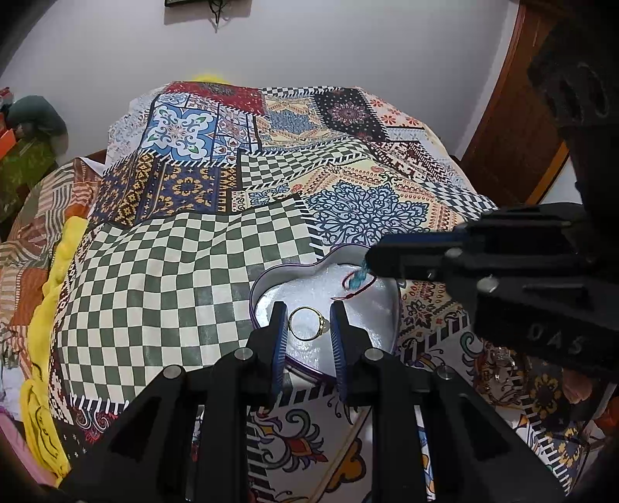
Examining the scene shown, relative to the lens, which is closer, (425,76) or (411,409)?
(411,409)

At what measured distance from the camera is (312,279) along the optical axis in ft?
0.557

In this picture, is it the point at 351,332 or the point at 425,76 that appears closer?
the point at 351,332

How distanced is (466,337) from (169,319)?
217 millimetres

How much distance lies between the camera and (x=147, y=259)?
6.59 inches

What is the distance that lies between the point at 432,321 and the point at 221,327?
15.5 cm

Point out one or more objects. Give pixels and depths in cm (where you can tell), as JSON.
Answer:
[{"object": "plain wall", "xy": [348, 47], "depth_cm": 93.0}, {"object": "yellow blanket", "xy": [47, 348]}, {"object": "thin ring", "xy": [308, 323]}, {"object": "heart-shaped tin", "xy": [391, 310], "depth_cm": 14.4}, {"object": "patchwork bedspread", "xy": [186, 271], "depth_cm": 17.4}, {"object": "bracelet", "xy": [356, 281]}]

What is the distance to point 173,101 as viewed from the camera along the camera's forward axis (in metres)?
0.319

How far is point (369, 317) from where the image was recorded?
141mm

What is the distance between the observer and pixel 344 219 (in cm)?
22.0

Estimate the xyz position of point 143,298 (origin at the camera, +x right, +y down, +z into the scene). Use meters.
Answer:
(-0.128, 0.038, 0.147)

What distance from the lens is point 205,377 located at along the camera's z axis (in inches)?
2.69

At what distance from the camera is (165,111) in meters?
0.301

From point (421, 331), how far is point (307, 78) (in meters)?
1.336

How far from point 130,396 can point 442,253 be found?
21.3cm

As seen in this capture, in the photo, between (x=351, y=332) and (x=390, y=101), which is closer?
(x=351, y=332)

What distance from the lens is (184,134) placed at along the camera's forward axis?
317 mm

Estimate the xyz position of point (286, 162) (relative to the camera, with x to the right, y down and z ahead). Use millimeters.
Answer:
(-36, -136, 354)
